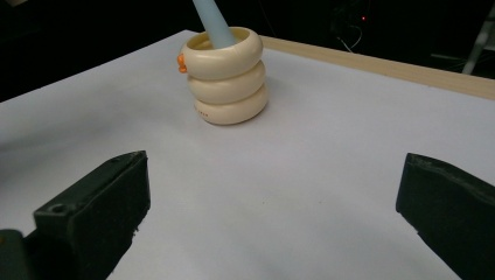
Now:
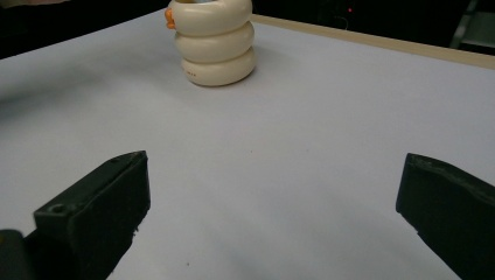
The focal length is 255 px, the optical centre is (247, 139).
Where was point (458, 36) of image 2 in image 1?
[480, 43]
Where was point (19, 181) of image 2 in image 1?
hidden
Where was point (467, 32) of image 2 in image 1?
[489, 38]
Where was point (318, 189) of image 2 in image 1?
[333, 248]
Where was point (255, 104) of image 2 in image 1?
[267, 145]
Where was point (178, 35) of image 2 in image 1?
[190, 78]
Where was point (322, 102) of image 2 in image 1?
[336, 143]
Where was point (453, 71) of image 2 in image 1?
[475, 106]
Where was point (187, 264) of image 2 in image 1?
out of view
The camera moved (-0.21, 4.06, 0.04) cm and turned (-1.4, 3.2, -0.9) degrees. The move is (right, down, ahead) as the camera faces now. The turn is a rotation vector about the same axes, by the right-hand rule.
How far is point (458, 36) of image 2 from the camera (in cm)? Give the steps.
Match in image 1: (480, 43)
Lens distortion: small
Corrected for the turn = (480, 43) rotated by (1.4, -3.2, 0.9) degrees = (458, 44)
Parallax in y = 44 - 36 = 8 px, too small to triangulate
Depth ≈ 123.8 cm
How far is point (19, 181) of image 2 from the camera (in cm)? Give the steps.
Match in image 1: hidden, so can't triangulate
Depth ≈ 24.0 cm
